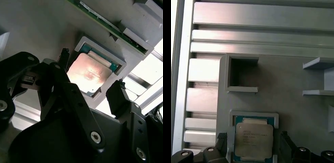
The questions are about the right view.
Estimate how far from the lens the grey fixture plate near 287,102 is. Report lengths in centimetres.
17.2 centimetres

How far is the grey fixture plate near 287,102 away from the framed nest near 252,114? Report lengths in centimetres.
4.7 centimetres

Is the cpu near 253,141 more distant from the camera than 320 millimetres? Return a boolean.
false

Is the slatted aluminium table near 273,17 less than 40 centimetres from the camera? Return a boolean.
true

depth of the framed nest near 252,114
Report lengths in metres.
0.158 metres

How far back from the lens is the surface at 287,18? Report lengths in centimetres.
18.7 centimetres

